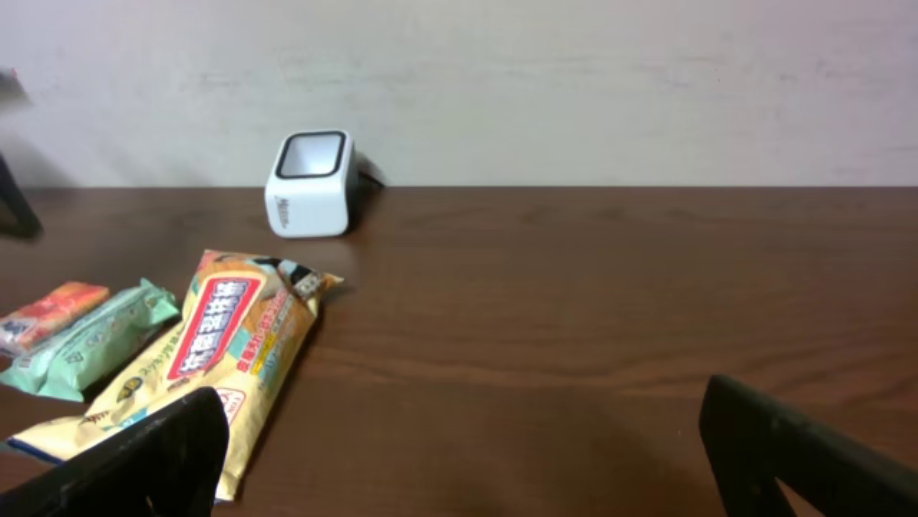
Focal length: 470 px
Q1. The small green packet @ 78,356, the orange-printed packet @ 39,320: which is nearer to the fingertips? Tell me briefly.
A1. Go with the small green packet.

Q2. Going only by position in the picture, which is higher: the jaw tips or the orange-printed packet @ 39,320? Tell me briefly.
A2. The orange-printed packet @ 39,320 is higher in the picture.

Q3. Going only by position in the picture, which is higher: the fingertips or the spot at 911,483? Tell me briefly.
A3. In the picture, the fingertips appear higher than the spot at 911,483.

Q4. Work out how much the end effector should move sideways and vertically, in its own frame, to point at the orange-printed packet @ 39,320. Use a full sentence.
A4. Move the gripper 0.328 m to the left and 0.125 m down.

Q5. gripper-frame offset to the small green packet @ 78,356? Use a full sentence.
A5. Go 0.262 m to the left, 0.125 m down and 0.188 m forward.

